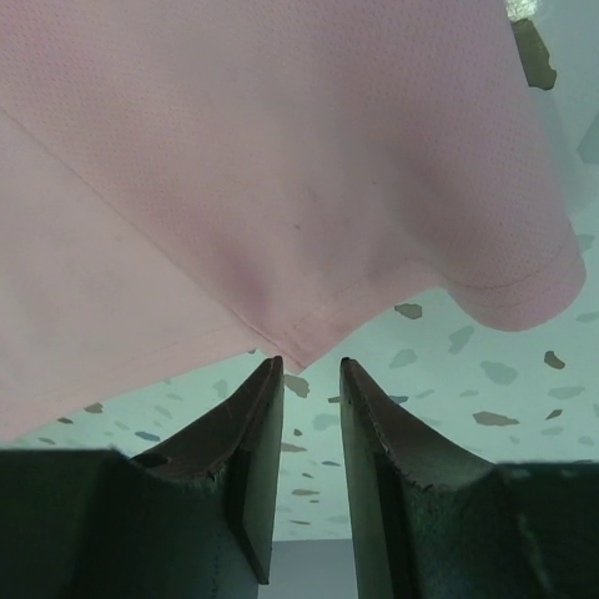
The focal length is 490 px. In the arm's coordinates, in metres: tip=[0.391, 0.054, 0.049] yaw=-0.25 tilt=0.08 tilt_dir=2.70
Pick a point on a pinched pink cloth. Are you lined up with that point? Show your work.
Pinched pink cloth: pixel (159, 187)
Where the gripper would land: (318, 284)
Error right in the image: about -0.049 m
Error up in the image: about 0.036 m
Image right, in the arm's axes = (cos(yaw), sin(yaw)) = (cos(-0.25), sin(-0.25)) = (0.969, -0.247)
Image up, in the arm's axes = (-sin(yaw), cos(yaw)) = (0.247, 0.969)
Move = error right * image right + error up * image up = -0.049 * (0.969, -0.247) + 0.036 * (0.247, 0.969) = (-0.039, 0.047) m
New position = tip + move = (0.391, 0.054) + (-0.039, 0.047) = (0.352, 0.101) m
Length of the move = sqrt((-0.039)^2 + 0.047^2) = 0.061 m
Lined up (within 0.02 m)? 0.061 >= 0.02, so no
